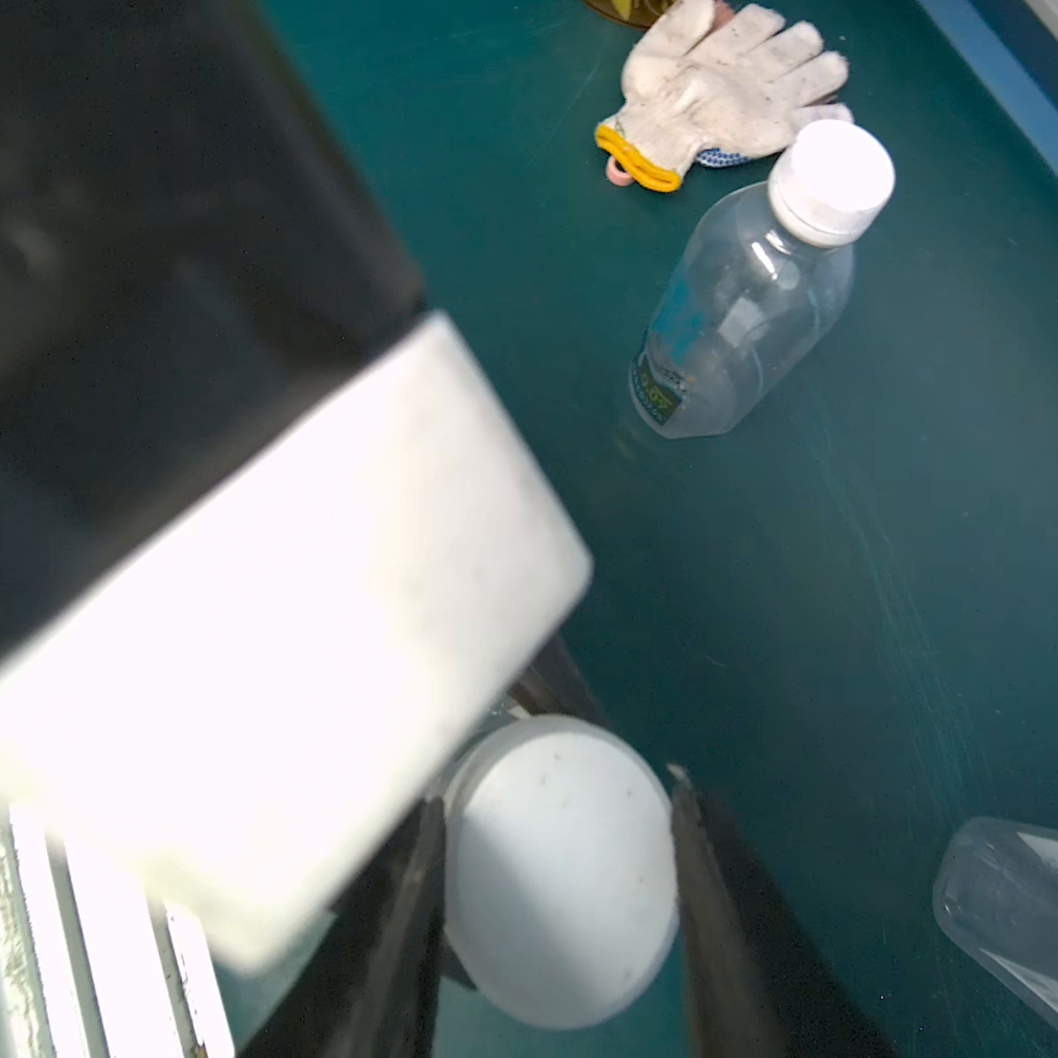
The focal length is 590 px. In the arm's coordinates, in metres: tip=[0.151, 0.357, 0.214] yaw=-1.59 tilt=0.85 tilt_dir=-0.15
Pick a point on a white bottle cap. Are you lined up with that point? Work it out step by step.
White bottle cap: pixel (554, 861)
Going straight down, the gripper lands at: (543, 834)
Error right in the image ~ 0.002 m
Error up in the image ~ -0.003 m
Image right, in the arm's axes = (cos(yaw), sin(yaw)) = (cos(-1.59), sin(-1.59)) = (-0.019, -1.000)
Image up, in the arm's axes = (-sin(yaw), cos(yaw)) = (1.000, -0.019)
Move = error right * image right + error up * image up = 0.002 * (-0.019, -1.000) + (-0.003) * (1.000, -0.019) = (-0.003, -0.002) m
Target = tip + move = (0.151, 0.357) + (-0.003, -0.002) = (0.148, 0.355) m
Distance to move = sqrt((-0.003)**2 + (-0.002)**2) = 0.004 m
Lined up (within 0.02 m)? 0.004 < 0.02, so yes
